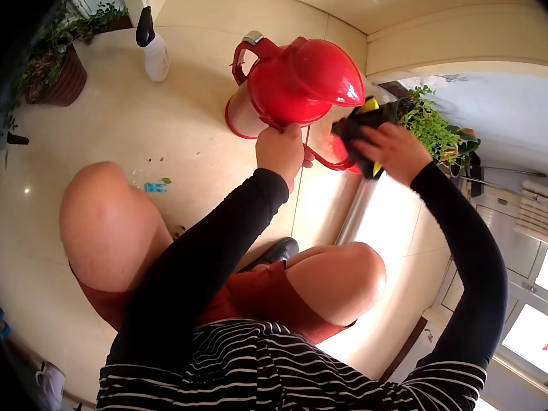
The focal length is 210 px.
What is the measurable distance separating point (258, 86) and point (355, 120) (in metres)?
0.188

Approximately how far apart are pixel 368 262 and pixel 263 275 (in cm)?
21.3

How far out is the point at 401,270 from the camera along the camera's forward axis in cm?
98.3

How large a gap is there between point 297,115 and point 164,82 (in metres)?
0.441

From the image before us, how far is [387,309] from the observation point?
3.486 feet

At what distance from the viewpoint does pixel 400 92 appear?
67.9 centimetres

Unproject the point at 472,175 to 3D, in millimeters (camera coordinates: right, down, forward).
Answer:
(1456, -249, 1026)

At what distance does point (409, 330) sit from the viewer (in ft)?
4.346

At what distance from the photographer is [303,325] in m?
0.339

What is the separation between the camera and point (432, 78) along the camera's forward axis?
474mm

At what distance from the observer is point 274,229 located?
69.9cm

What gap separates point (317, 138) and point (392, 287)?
0.954m

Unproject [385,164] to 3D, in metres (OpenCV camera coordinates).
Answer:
(0.188, -0.072, 0.321)

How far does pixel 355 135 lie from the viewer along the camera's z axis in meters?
0.348

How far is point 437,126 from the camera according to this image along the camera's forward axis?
48.9 cm

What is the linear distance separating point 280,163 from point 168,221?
1.474ft

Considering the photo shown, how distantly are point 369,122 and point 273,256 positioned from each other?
49.4cm

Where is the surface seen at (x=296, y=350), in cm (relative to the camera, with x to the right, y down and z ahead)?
(2.4, 19.0, 22.8)
